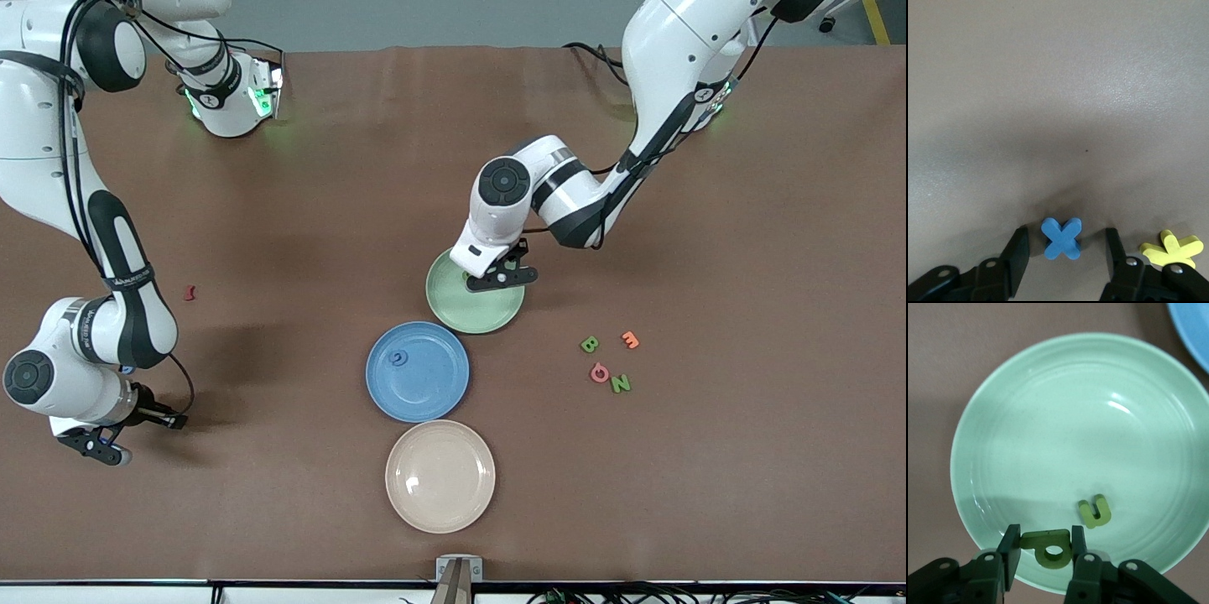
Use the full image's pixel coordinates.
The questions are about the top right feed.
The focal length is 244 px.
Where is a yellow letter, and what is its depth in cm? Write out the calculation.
Pixel: (1173, 248)
Opposite edges: (1144, 243), (1196, 255)
Apparent size = sqrt((1196 - 1144)**2 + (255 - 243)**2) = 53 px
Physical size ~ 3.1 cm
Depth = focal length * physical size / apparent size = 244 * 3.1 / 53 = 14.3 cm
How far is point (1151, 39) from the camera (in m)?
0.137
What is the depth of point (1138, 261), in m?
0.114
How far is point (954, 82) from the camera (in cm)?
14.1
